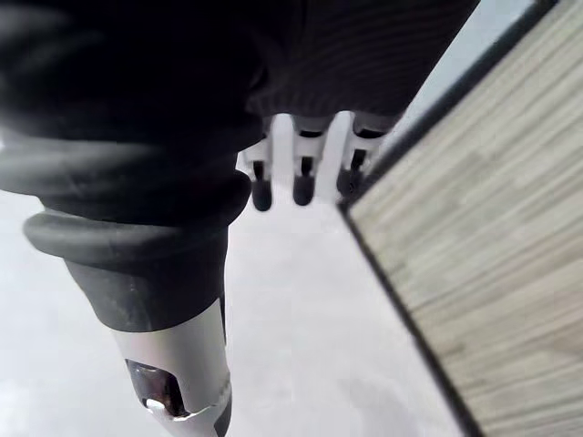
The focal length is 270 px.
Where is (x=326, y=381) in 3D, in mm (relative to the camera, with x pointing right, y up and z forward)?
(70, -251, 455)

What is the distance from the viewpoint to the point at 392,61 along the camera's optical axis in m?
0.065

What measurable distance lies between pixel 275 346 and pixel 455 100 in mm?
692

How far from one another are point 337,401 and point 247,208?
41.3 centimetres

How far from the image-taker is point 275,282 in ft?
1.758

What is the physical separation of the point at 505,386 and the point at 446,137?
0.542 metres

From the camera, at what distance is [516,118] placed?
56.3cm

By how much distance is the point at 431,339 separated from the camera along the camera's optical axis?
0.641m

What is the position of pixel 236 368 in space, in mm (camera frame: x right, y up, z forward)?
(-67, -199, 396)

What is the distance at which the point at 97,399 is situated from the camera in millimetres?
299

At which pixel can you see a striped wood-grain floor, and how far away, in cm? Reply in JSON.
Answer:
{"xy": [492, 264], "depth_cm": 56.0}

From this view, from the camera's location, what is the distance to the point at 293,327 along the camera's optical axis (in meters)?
0.490

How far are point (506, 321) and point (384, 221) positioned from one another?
1.174 feet

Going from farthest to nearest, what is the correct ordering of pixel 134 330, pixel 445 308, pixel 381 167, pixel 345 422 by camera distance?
pixel 381 167, pixel 445 308, pixel 345 422, pixel 134 330

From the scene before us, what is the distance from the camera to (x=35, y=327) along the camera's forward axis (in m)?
0.312

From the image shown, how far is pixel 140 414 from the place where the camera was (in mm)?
309

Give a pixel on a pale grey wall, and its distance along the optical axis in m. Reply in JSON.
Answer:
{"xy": [301, 336], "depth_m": 0.485}

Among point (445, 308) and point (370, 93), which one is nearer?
point (370, 93)

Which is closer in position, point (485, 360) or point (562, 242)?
point (562, 242)

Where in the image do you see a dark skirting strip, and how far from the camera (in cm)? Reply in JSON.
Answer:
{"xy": [402, 308], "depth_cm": 69.0}
